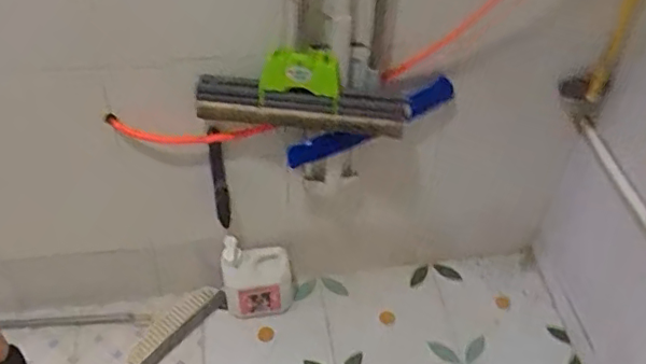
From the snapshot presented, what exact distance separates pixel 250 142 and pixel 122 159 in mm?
272

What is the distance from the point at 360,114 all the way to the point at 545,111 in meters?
0.44

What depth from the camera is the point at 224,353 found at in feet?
4.67

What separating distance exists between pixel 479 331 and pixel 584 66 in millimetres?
643

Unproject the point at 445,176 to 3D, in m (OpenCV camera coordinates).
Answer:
(0.284, -0.014, 1.457)

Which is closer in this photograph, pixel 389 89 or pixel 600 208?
pixel 389 89

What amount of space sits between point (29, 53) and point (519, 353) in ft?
3.96

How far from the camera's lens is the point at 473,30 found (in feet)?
3.66

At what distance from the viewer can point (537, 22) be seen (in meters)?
1.09

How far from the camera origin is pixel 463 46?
116.6cm

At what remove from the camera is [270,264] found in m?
1.40

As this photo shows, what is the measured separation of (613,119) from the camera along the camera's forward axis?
121.8 centimetres

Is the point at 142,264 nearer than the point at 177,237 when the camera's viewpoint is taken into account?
No

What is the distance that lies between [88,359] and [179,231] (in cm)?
36.8

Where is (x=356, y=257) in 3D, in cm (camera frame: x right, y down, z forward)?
(8.3, 18.5, 153.1)

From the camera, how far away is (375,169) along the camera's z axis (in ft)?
4.71

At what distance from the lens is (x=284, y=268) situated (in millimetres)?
1407

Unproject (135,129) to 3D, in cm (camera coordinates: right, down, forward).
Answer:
(-33.9, -9.4, 113.0)

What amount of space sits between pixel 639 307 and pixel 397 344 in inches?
20.97

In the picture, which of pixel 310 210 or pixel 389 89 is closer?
pixel 389 89

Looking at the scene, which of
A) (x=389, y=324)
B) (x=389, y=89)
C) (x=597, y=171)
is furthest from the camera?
(x=389, y=324)

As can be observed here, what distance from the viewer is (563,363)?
141.3 centimetres

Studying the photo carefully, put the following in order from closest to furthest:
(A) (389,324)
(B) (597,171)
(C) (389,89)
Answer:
(C) (389,89)
(B) (597,171)
(A) (389,324)
